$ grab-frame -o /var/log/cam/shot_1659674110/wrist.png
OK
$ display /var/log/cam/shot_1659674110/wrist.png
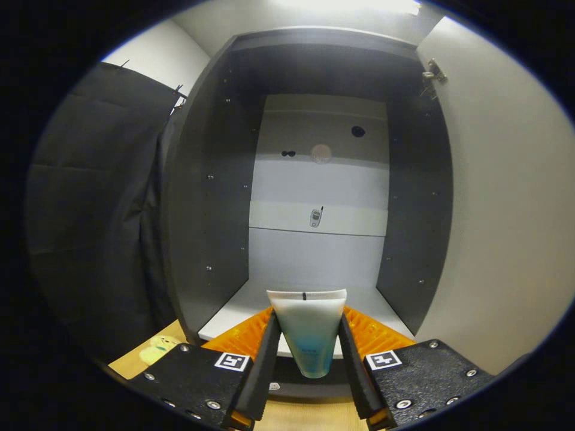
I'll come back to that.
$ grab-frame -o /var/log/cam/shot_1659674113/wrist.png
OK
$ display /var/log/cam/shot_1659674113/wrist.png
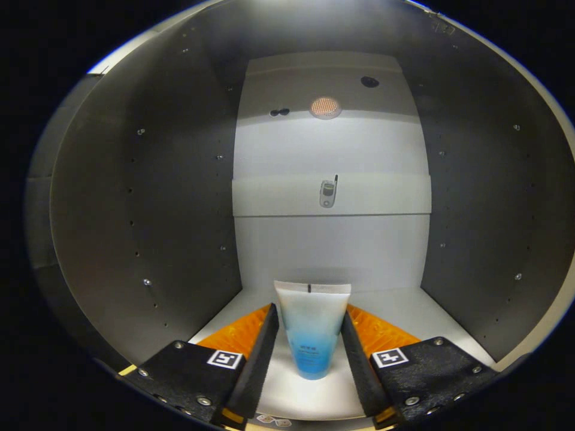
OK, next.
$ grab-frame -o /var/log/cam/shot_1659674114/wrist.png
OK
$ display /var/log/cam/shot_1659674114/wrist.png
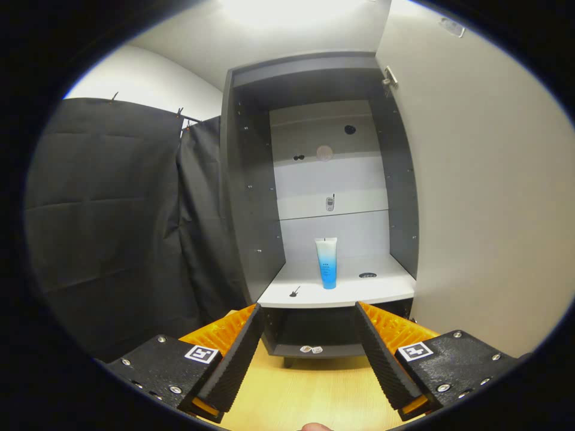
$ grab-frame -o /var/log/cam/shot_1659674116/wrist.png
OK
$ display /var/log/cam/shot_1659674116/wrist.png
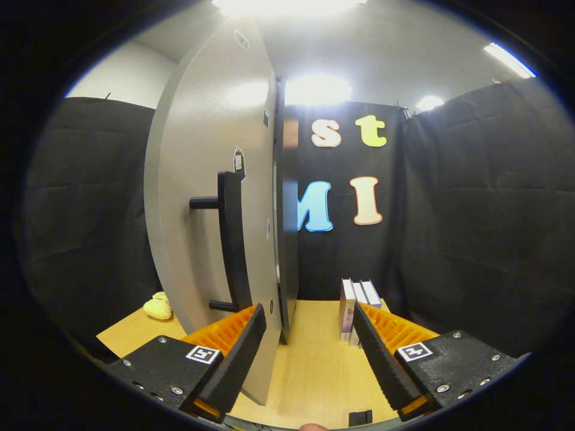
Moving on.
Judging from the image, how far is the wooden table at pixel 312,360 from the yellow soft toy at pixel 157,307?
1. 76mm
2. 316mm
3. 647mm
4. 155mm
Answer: 3
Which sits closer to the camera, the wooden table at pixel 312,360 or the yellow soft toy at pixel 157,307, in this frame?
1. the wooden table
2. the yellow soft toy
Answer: 1
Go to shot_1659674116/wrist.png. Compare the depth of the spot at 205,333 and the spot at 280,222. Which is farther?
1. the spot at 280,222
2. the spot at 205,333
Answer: 1
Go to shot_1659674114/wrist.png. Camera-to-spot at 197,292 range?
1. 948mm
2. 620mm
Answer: 1
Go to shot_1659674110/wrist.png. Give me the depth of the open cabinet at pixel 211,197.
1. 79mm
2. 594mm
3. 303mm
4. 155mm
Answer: 3
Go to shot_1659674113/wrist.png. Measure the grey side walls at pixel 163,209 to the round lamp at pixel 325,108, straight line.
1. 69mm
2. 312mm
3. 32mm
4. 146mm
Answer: 2
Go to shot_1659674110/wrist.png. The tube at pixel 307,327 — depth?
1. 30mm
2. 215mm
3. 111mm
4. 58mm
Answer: 3
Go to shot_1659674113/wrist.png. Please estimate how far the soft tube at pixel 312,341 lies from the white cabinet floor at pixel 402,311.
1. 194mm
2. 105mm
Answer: 1
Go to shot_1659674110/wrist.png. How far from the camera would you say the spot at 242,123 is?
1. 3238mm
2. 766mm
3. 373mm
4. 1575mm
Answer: 3
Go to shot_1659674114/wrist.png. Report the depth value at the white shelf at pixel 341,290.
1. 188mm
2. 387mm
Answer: 2
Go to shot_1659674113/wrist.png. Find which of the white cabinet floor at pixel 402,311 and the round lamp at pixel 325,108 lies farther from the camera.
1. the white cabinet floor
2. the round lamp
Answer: 2
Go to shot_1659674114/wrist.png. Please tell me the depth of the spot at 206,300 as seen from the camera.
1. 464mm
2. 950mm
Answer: 2
